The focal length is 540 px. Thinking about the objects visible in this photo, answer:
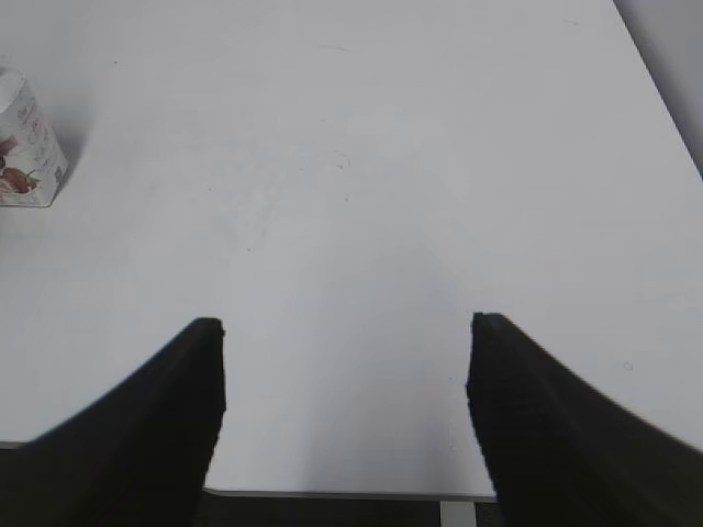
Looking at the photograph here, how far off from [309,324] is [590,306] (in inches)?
8.10

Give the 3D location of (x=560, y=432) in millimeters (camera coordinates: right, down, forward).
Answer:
(29, 27, 77)

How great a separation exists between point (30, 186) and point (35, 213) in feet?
0.08

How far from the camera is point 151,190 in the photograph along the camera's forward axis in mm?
452

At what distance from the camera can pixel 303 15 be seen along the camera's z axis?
0.61m

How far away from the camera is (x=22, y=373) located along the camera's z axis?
1.160ft

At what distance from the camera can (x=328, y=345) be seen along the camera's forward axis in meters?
0.37

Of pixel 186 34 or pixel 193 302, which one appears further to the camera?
pixel 186 34

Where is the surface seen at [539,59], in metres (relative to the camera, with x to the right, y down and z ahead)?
(0.198, -0.195, 0.577)

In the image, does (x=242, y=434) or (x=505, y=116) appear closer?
(x=242, y=434)

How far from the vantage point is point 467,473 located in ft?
1.07

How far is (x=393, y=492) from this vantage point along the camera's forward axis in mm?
318

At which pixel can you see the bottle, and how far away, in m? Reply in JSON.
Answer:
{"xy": [23, 153], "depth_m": 0.404}

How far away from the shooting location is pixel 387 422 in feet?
1.12

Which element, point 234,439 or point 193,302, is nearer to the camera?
point 234,439

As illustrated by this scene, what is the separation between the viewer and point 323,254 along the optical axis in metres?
0.42

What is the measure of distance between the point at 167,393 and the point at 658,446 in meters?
0.07

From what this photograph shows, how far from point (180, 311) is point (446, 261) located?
7.90 inches
